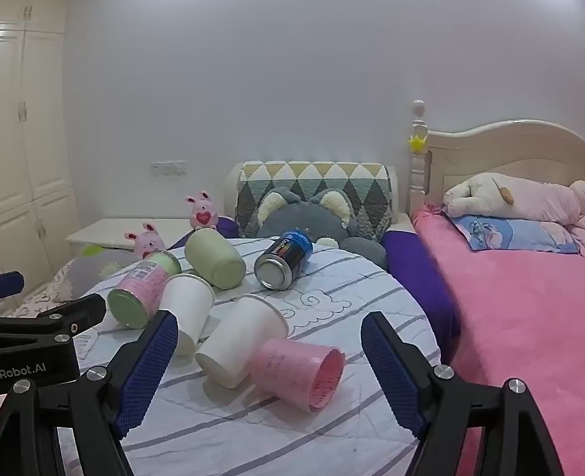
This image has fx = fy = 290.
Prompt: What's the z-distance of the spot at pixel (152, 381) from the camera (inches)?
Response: 3.2 in or so.

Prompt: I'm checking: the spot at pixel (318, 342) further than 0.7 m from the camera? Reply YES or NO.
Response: NO

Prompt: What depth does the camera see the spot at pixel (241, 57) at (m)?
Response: Roughly 1.162 m from the viewpoint.

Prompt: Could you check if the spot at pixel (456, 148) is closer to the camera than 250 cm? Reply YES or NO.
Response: YES

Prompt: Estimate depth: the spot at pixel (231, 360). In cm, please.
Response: Close to 24.7 cm.

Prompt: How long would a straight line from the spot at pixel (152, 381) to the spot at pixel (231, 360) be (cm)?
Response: It's about 17.7 cm.

